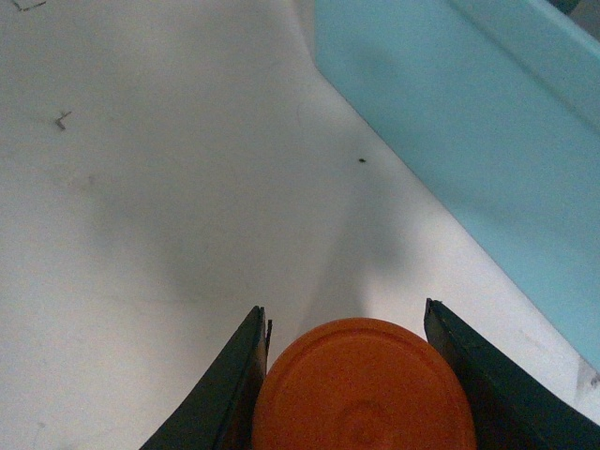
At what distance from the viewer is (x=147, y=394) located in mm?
153

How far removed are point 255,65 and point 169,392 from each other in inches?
7.00

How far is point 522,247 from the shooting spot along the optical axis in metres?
0.150

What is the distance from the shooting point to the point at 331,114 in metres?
0.207

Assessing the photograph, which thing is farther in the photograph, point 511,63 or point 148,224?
point 148,224

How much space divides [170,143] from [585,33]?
17.4cm

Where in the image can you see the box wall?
[451,123]

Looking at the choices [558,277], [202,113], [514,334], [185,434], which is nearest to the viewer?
[185,434]

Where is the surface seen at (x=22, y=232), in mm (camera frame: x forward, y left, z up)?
(176, 132, -1)

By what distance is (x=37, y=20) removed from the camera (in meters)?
0.223

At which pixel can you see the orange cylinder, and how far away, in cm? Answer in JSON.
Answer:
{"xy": [361, 388], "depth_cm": 7.4}

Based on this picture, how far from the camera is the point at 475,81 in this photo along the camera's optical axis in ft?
0.402

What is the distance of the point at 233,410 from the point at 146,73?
0.204 metres

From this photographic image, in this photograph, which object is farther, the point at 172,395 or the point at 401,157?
the point at 401,157

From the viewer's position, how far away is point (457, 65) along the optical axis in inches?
4.94

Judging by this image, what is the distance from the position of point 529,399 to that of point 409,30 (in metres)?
0.125

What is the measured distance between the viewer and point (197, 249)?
0.579ft

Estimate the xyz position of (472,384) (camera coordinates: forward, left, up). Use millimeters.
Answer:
(74, -34, -31)

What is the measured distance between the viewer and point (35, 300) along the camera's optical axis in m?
0.165
